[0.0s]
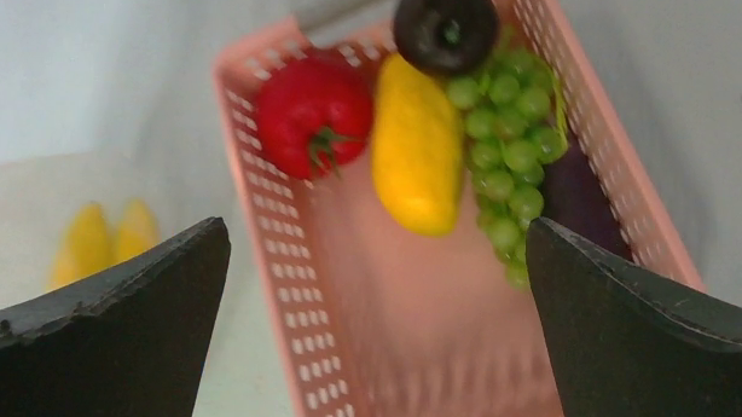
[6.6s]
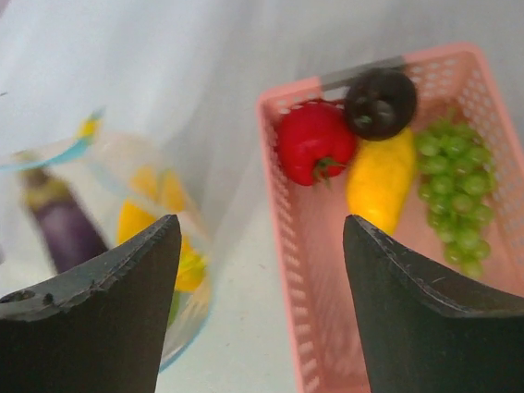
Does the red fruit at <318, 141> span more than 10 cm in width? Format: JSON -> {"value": false}
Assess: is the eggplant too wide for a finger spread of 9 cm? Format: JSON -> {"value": false}
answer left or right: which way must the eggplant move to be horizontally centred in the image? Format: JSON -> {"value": "left"}
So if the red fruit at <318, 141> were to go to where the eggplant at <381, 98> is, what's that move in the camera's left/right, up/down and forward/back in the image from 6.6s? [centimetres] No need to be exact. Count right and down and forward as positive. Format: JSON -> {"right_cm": 5, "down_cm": -3, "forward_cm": -4}
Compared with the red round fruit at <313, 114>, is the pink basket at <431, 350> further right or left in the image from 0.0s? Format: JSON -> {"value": "right"}
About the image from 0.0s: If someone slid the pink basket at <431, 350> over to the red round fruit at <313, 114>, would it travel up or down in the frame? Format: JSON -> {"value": "up"}
